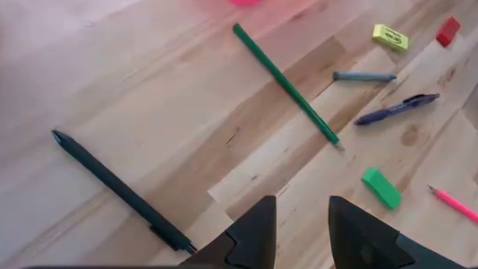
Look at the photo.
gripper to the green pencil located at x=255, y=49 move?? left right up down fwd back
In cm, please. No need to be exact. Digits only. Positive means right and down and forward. (-4, -6, +23)
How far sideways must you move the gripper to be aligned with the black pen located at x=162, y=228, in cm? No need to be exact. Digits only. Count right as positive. -11
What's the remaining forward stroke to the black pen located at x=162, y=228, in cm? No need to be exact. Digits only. 10
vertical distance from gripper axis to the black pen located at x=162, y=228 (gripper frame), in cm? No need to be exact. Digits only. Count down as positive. +8
